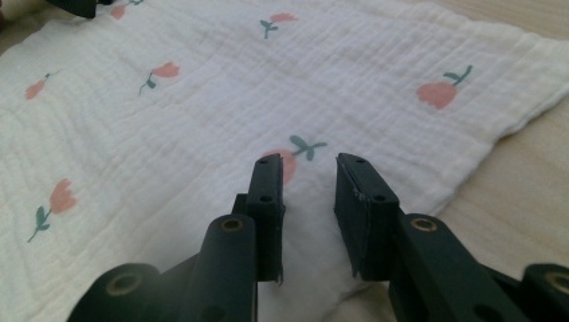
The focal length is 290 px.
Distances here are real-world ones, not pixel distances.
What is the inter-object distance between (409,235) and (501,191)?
62 mm

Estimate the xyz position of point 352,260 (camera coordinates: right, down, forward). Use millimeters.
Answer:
(19, 28, 81)

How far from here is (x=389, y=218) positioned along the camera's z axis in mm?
70

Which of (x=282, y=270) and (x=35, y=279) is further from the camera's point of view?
(x=35, y=279)

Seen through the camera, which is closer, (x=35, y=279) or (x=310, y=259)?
(x=310, y=259)

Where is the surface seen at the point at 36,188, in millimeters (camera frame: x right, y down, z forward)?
(-127, 14, 149)

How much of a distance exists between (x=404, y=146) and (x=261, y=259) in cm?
7.6

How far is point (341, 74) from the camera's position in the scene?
0.14 metres

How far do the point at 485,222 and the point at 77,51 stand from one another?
0.26 meters

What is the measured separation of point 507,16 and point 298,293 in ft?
0.53

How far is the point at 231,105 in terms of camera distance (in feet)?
0.49

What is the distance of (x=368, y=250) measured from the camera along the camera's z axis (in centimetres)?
7.3

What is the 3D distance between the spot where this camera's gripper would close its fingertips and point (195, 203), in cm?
4.5

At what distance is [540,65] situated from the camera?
0.406ft

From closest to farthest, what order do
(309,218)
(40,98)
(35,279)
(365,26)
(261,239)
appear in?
(261,239)
(309,218)
(35,279)
(365,26)
(40,98)

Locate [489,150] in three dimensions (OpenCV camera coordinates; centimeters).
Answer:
(7.8, -0.4, 11.0)

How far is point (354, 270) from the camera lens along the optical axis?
3.13 inches

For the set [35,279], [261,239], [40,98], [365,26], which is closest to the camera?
[261,239]

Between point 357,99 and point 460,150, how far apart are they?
4.8 centimetres

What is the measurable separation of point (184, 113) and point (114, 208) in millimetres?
57

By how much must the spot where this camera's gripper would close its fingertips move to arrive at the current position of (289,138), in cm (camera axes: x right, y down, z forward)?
(-0.6, -1.9, 1.9)

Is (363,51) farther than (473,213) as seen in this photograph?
Yes

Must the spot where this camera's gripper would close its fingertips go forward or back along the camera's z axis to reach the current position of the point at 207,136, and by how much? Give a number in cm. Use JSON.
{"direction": "forward", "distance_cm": 2.9}

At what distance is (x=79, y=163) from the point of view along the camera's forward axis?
151 millimetres

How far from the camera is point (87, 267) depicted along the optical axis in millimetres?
121

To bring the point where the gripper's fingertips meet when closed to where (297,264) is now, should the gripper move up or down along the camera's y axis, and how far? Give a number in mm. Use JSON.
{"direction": "down", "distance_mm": 24}

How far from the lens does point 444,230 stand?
6.6 centimetres
